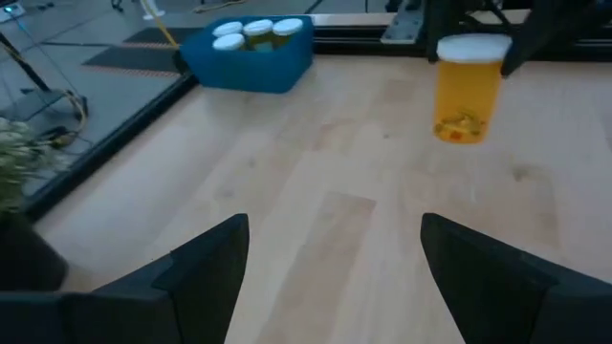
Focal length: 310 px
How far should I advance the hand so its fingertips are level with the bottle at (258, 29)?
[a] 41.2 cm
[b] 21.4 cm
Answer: a
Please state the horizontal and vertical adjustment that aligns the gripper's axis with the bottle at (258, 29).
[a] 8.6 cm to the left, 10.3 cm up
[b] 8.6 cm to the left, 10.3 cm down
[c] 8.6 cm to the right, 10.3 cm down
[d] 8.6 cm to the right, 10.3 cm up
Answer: a
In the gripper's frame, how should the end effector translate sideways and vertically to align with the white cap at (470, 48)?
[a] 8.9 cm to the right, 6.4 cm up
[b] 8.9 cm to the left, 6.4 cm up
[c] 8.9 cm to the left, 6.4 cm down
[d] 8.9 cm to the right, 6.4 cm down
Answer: a
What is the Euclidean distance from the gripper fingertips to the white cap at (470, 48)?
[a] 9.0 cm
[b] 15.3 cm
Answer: b
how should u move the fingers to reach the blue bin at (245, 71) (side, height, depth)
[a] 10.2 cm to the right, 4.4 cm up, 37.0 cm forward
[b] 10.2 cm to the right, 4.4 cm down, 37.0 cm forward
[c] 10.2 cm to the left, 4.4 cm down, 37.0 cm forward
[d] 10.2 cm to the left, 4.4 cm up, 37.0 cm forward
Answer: d
